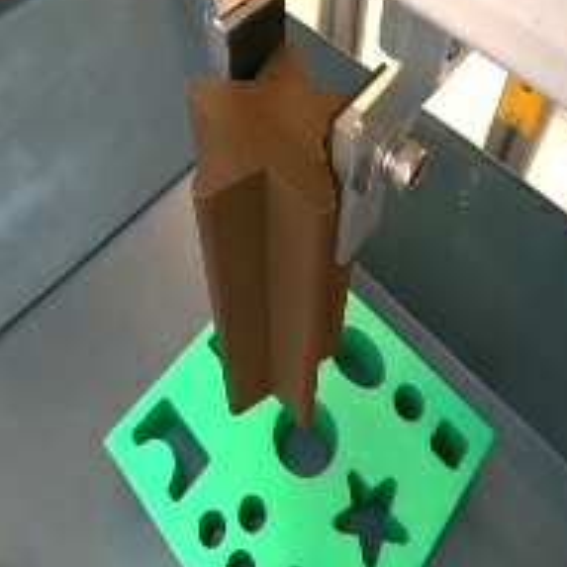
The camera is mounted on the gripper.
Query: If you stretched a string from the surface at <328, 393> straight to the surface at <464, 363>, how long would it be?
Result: 6.1 inches
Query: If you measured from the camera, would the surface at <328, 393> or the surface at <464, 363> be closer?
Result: the surface at <328, 393>
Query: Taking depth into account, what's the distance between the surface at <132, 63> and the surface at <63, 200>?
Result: 5.3 inches
